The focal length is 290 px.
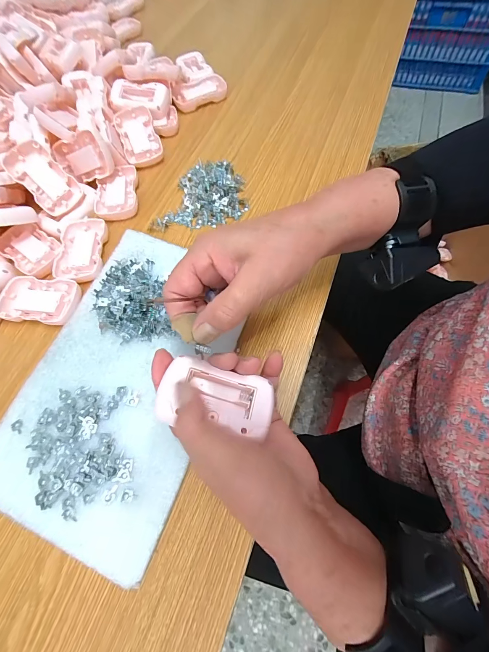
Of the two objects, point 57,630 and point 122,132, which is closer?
point 57,630

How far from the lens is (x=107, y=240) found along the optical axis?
1.221 feet

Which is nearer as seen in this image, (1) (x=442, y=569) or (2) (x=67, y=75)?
(1) (x=442, y=569)

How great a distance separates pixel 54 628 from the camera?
0.717 feet

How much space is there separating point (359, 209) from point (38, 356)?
1.140ft

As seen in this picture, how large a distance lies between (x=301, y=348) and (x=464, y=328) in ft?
0.50

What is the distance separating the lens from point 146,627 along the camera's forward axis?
21.5 centimetres

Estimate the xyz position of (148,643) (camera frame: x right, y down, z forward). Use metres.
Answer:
(-0.071, 0.233, 0.211)

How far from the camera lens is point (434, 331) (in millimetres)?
312

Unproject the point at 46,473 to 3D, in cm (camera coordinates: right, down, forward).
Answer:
(-17.4, 13.0, 25.3)

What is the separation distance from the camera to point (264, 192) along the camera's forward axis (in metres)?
0.39

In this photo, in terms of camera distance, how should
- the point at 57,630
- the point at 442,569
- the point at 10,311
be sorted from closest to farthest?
the point at 442,569 < the point at 57,630 < the point at 10,311

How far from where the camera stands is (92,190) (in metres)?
0.39

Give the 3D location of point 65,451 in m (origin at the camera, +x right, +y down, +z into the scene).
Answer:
(-0.161, 0.113, 0.260)

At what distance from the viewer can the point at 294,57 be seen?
0.54m

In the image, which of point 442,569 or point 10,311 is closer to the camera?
point 442,569

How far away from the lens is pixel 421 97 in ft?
5.35

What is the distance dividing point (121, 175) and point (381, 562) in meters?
0.51

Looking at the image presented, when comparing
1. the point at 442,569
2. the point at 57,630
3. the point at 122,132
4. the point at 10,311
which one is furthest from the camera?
the point at 122,132

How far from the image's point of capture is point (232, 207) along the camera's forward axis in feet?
1.23

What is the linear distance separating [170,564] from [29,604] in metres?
0.12

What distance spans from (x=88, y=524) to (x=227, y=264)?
0.783 feet

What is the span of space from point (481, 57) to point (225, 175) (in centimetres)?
203.3
